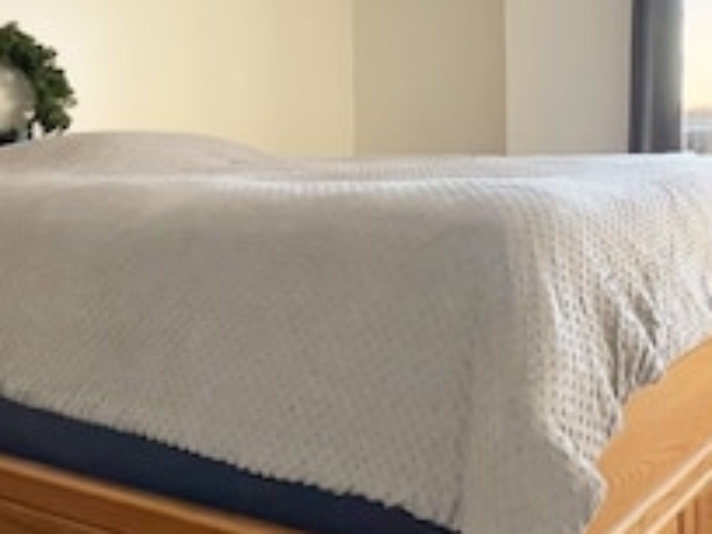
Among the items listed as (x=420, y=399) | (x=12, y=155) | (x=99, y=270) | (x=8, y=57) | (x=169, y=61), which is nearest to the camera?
(x=420, y=399)

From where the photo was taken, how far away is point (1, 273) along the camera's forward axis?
1978 millimetres

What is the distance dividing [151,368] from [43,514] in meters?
0.40

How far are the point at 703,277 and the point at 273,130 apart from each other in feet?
10.1

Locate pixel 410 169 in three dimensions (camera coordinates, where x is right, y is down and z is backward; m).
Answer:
(0.14, -0.23, -2.35)

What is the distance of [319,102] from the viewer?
4.72 m

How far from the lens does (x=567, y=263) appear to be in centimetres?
129

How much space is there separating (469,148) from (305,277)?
318 centimetres

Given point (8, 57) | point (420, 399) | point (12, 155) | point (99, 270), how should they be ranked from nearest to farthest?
point (420, 399) < point (99, 270) < point (12, 155) < point (8, 57)

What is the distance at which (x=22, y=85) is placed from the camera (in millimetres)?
3543

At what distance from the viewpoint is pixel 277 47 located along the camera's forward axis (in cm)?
450

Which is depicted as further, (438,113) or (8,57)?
(438,113)

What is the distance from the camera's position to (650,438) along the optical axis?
151 cm

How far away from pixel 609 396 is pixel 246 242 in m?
0.59

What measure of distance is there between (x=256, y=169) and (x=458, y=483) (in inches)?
66.0

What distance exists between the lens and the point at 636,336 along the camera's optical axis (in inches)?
52.8

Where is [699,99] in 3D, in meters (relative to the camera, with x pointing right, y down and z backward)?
(1.36, -0.66, -3.84)

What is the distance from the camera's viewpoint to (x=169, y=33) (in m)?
4.04

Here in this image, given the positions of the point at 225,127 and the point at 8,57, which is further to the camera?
the point at 225,127

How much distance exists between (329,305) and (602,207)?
0.41 meters

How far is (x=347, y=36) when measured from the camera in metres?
4.82

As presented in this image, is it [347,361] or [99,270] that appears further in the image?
[99,270]

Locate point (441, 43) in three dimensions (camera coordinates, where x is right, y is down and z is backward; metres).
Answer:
(0.40, -1.00, -4.55)
